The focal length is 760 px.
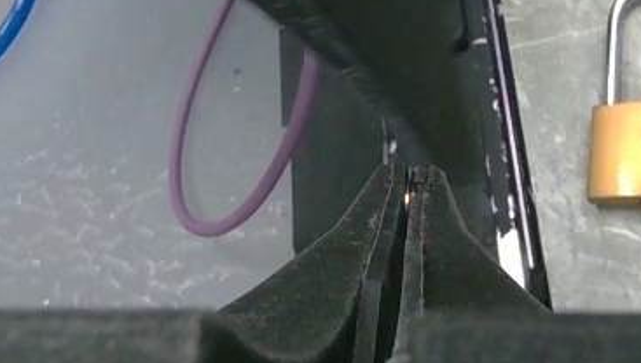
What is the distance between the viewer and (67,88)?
0.541 metres

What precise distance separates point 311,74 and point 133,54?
14.6cm

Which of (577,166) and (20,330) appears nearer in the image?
(20,330)

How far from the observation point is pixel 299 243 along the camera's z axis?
40.2 cm

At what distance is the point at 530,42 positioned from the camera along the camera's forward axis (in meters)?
0.376

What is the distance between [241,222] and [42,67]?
0.751 feet

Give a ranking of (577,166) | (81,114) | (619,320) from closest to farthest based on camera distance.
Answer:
(619,320) < (577,166) < (81,114)

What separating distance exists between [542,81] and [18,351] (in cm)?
35.7

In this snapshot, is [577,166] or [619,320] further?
[577,166]

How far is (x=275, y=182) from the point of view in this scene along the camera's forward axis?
411 millimetres

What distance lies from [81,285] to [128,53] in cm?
15.3

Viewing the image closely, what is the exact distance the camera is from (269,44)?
460 millimetres

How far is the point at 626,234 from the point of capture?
0.322m

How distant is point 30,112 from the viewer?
21.75 inches

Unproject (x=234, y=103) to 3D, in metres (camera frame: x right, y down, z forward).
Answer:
(-0.049, -0.047, 0.458)

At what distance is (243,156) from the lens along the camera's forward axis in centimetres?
44.2

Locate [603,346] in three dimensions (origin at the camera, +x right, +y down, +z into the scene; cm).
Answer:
(1.2, 0.7, 3.2)

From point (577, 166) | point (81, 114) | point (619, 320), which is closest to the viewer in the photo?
point (619, 320)

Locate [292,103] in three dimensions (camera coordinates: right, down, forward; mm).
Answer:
(-15, -44, 434)

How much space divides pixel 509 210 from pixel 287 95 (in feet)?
0.497

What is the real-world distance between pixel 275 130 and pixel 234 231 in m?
0.059

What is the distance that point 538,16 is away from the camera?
0.378 meters
